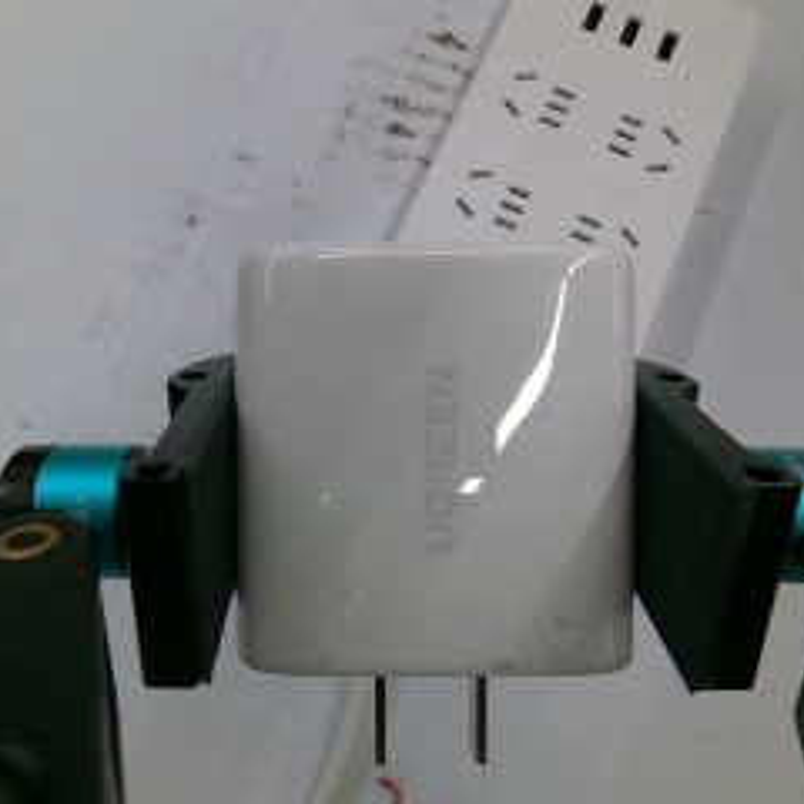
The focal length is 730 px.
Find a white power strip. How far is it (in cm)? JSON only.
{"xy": [581, 139], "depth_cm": 24.6}
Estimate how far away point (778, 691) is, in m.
0.233
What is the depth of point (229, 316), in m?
0.260
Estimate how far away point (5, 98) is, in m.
0.281
